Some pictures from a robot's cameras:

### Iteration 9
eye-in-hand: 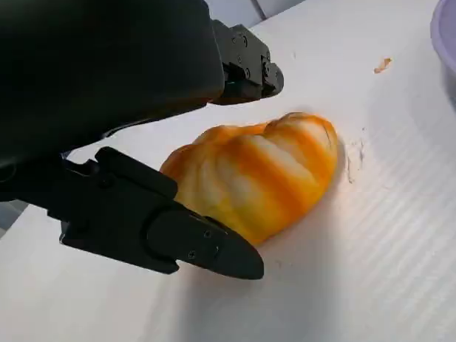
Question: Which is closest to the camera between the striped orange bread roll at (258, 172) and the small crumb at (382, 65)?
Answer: The striped orange bread roll

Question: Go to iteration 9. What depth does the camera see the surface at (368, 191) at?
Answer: 123 mm

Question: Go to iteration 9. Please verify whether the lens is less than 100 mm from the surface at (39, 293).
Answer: No


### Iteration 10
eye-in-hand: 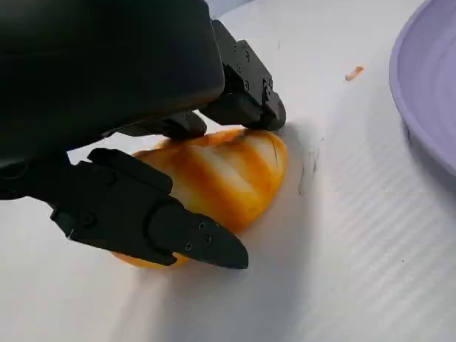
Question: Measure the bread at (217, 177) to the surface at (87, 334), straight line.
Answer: 105 mm

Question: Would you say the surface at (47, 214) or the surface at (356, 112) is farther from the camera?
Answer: The surface at (47, 214)

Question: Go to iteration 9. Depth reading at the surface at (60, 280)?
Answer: 232 mm


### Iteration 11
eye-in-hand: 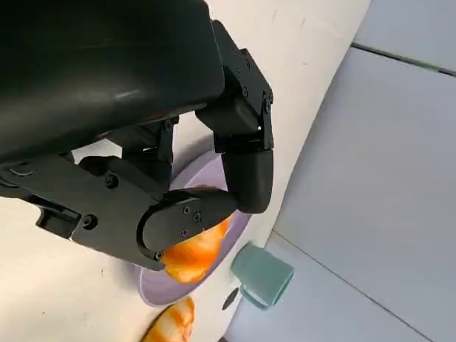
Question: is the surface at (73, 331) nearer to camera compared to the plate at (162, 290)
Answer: Yes

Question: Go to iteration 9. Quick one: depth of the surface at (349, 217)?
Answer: 119 mm

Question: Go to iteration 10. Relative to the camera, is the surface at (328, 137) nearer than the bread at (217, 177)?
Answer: No

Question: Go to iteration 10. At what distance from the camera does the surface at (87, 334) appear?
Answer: 144 mm

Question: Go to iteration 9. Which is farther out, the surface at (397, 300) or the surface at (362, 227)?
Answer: The surface at (362, 227)

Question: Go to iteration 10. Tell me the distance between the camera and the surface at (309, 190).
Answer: 134 mm

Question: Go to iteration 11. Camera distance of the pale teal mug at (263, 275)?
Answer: 496 mm

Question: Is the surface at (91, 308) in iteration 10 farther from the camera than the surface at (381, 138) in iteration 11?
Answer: No

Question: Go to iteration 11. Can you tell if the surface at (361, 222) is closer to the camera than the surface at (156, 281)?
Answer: No

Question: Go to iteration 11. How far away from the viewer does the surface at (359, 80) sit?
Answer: 496 mm

